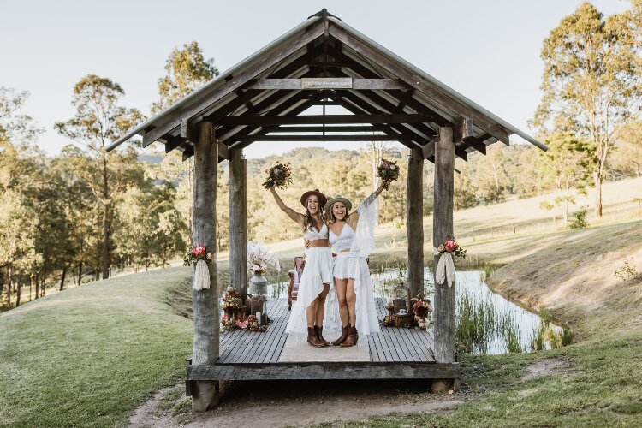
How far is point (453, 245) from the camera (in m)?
6.10
